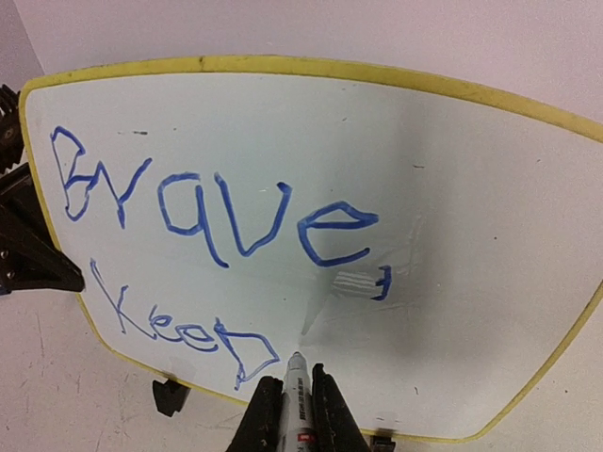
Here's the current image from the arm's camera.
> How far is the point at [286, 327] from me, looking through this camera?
Looks like 15.0 cm.
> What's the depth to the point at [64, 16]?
I'd estimate 45.3 cm.
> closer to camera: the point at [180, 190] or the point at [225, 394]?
I'd say the point at [180, 190].
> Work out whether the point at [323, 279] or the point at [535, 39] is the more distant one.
The point at [535, 39] is the more distant one.
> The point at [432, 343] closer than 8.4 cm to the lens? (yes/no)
no
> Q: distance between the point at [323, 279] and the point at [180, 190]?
The distance is about 6.9 cm.
